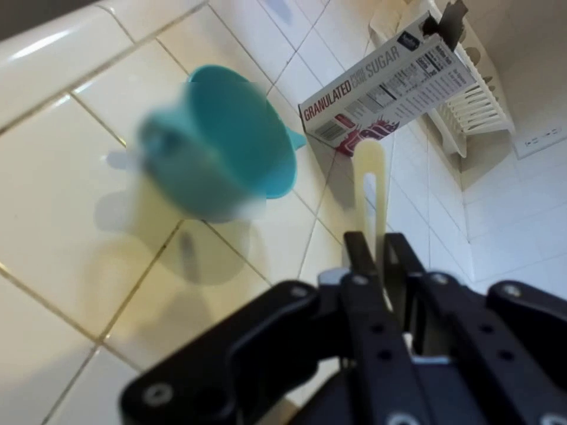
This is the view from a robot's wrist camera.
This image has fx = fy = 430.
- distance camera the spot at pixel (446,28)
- 0.408 m
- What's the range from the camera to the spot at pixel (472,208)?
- 0.875 m
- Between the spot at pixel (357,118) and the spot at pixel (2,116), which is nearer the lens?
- the spot at pixel (2,116)
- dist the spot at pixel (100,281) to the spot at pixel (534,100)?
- 1.080 m
